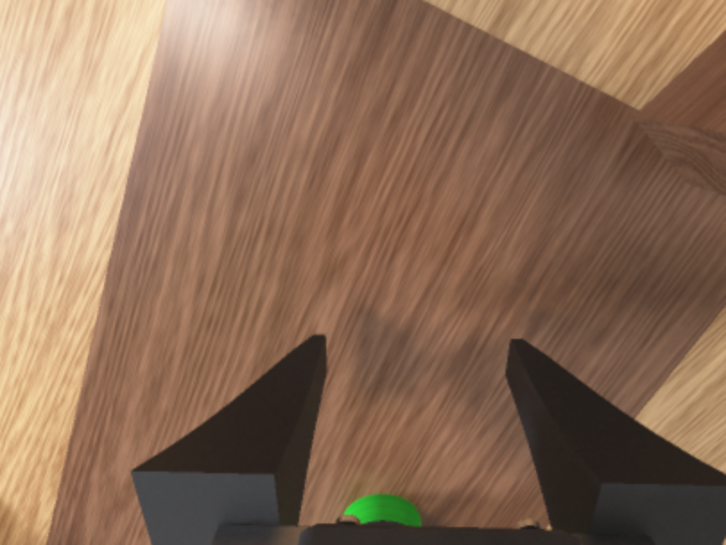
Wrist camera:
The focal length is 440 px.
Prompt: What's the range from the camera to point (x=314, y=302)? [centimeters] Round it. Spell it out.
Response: nineteen centimetres

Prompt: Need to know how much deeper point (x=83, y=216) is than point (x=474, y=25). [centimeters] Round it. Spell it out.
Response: three centimetres

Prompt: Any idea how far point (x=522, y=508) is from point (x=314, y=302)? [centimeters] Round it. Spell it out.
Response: sixteen centimetres

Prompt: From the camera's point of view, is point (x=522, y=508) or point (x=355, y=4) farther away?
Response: point (x=522, y=508)

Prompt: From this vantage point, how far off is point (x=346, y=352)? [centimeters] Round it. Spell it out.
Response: twenty centimetres

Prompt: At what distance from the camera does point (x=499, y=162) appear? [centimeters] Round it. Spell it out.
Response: sixteen centimetres

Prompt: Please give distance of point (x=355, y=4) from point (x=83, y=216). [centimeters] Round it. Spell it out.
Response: thirteen centimetres

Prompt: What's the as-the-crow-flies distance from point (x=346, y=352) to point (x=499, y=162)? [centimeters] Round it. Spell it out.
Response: ten centimetres

